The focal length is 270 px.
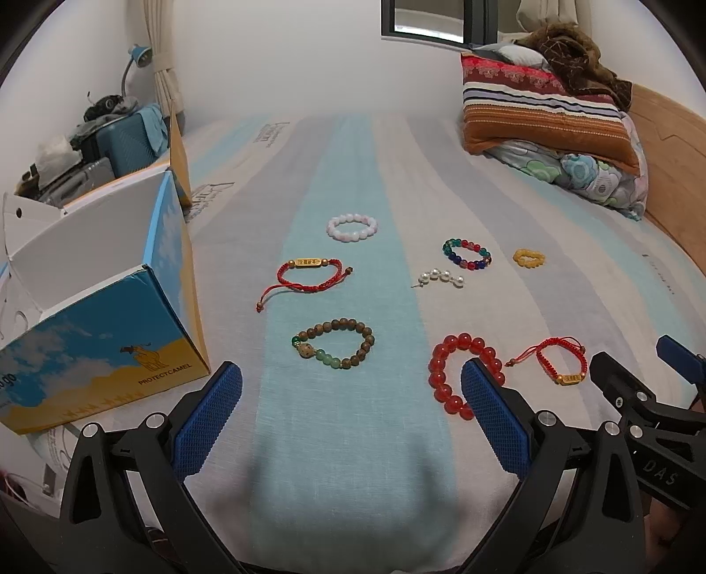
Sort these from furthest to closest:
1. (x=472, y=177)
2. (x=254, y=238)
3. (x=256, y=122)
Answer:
(x=256, y=122) → (x=472, y=177) → (x=254, y=238)

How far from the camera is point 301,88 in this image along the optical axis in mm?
944

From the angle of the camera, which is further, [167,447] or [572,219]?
[572,219]

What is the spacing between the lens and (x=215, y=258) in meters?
0.320

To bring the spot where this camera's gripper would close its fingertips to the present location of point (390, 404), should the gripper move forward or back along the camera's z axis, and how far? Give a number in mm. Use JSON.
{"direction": "forward", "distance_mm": 63}

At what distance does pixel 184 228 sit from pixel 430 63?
1.222m

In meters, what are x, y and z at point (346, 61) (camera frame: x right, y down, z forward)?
(-0.017, -0.988, 0.863)

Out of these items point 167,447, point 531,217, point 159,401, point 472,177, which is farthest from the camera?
point 472,177

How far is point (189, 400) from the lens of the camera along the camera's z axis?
0.076 m

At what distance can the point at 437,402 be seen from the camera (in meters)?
0.192

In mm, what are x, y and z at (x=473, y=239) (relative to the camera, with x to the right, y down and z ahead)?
(177, -74, 359)

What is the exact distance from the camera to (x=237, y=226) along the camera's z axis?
0.379 metres

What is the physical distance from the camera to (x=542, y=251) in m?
0.349

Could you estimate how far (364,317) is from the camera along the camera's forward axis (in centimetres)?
25.2

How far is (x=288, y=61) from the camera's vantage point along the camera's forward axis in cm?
84.6

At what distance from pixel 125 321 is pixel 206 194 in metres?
0.462

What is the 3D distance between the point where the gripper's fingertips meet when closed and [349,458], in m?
0.087

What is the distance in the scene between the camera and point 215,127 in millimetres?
942

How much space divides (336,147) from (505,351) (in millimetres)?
728

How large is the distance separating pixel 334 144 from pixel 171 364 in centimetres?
77.4

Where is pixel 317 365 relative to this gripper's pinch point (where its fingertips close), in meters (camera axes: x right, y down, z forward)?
(-0.026, 0.027, 0.086)

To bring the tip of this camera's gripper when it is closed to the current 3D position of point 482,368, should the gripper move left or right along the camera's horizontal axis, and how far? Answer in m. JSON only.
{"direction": "right", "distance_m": 0.053}

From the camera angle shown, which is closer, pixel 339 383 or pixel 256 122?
pixel 339 383

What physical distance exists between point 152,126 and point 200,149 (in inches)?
13.87

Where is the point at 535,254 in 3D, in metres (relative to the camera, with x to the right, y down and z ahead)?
(0.275, -0.054, 0.333)

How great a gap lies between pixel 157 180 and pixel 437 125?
3.530 feet

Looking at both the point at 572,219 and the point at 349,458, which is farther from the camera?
the point at 572,219
